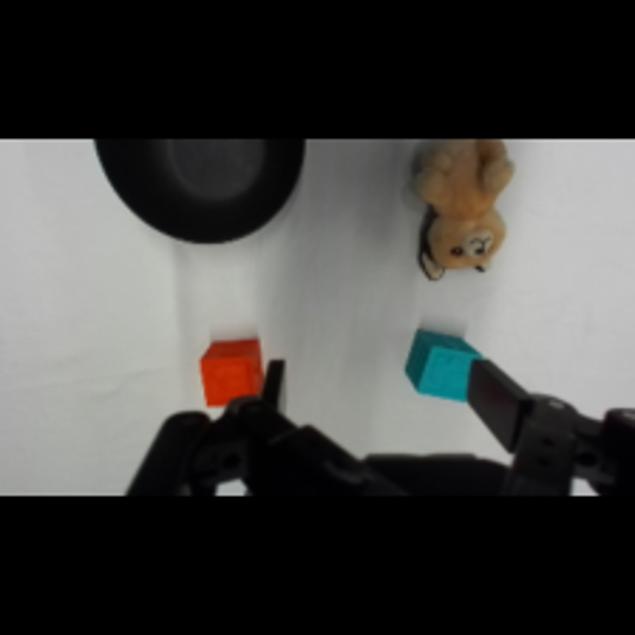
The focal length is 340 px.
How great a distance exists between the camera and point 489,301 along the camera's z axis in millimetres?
391

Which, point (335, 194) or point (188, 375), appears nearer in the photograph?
point (335, 194)

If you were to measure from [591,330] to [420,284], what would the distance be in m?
0.214

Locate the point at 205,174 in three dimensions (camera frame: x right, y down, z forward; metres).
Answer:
(-0.112, -0.146, 0.339)

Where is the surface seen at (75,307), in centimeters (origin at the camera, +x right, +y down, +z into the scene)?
(-27.4, -1.6, 38.6)

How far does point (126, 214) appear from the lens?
0.357m

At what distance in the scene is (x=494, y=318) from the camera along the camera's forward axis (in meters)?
0.398

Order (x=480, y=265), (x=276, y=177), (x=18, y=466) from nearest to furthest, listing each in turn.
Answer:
(x=276, y=177), (x=480, y=265), (x=18, y=466)

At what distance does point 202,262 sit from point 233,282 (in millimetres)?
39

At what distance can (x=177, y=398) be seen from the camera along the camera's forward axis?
422 millimetres

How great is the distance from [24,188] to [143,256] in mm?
130

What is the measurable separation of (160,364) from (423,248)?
331 mm

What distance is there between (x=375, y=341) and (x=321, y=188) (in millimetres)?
180

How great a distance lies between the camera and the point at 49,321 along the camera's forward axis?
39.0 cm

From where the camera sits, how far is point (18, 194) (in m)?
0.350

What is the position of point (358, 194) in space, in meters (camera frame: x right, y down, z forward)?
(0.041, -0.132, 0.355)

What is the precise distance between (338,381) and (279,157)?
25.5 cm

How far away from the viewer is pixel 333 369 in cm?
41.3

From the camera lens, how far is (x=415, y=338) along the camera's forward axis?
39.9 cm

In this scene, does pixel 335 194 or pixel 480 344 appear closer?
pixel 335 194

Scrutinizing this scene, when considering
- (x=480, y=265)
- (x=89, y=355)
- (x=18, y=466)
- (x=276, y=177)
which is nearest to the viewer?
(x=276, y=177)

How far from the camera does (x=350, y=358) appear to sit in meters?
0.409
